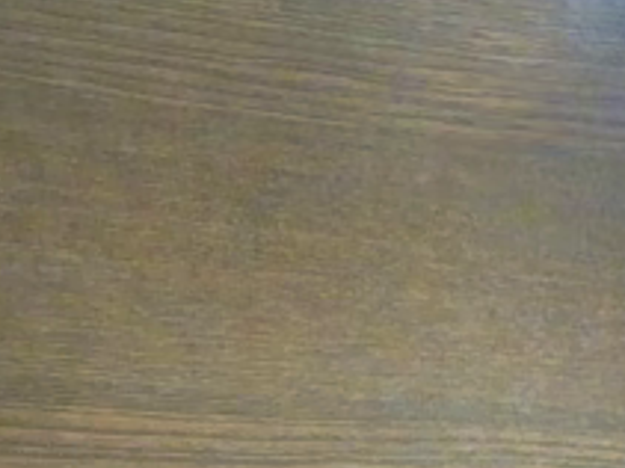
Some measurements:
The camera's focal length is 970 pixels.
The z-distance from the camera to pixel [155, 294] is 41.1 centimetres.
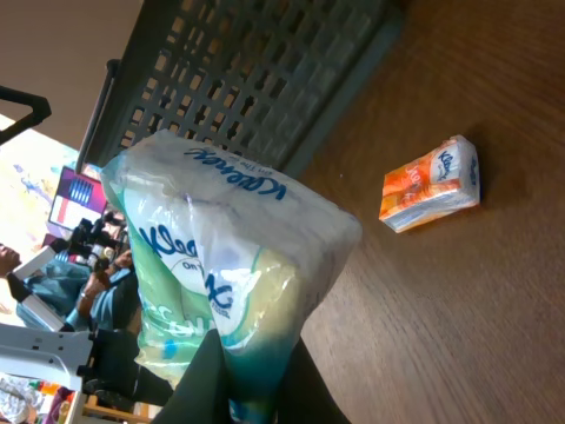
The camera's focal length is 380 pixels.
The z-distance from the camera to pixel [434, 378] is 26.1 centimetres.
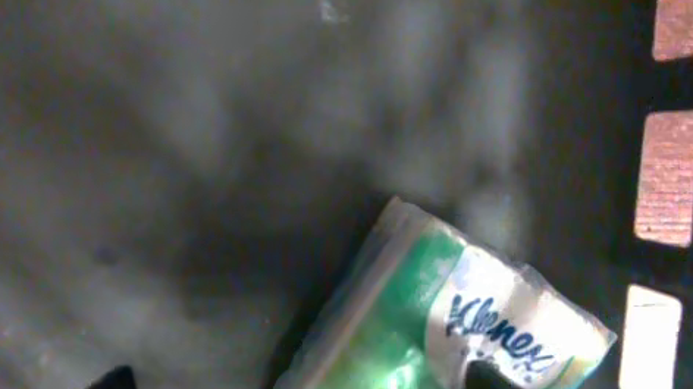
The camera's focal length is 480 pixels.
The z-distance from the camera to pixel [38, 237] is 10.1 centimetres.
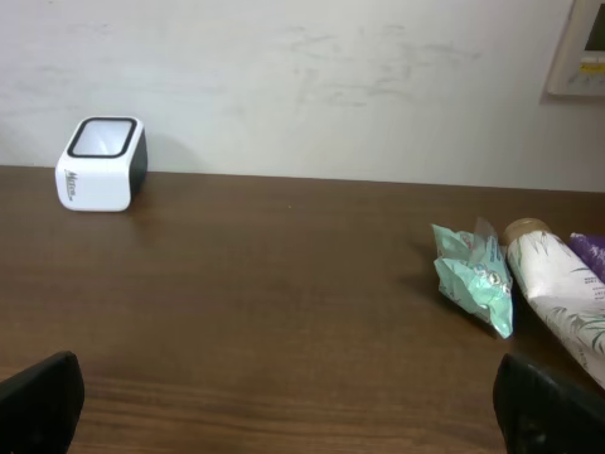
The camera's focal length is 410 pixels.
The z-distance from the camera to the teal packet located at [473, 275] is 35.6 centimetres.
